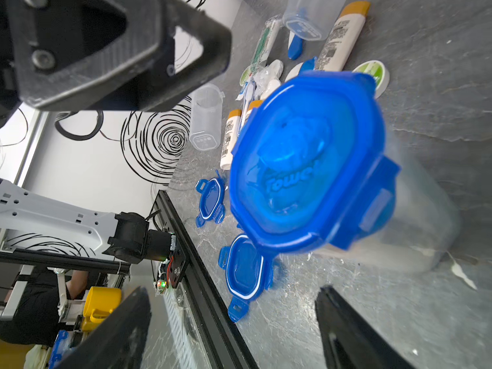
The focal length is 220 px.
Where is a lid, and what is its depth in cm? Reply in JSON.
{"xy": [313, 181], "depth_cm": 8.8}
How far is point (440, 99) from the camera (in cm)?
18.7
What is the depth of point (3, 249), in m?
0.630
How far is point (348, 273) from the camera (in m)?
0.203
